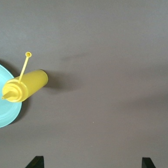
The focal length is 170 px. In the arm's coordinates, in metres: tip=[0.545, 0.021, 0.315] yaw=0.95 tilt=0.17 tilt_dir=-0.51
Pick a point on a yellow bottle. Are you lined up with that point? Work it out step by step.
Yellow bottle: pixel (24, 85)
Where the gripper would land: (97, 89)
Error right in the picture ~ -0.139 m
Error up in the picture ~ 0.041 m
Picture right, in the arm's axes = (cos(yaw), sin(yaw)) = (cos(0.95), sin(0.95)) = (0.582, 0.813)
Picture up, in the arm's axes = (-sin(yaw), cos(yaw)) = (-0.813, 0.582)
Move = error right * picture right + error up * picture up = -0.139 * (0.582, 0.813) + 0.041 * (-0.813, 0.582) = (-0.114, -0.089) m
Goal = tip + move = (0.545, 0.021) + (-0.114, -0.089) = (0.431, -0.068) m
Length of the move = sqrt((-0.114)**2 + (-0.089)**2) = 0.145 m
Lined up (within 0.02 m)? 0.145 >= 0.02, so no
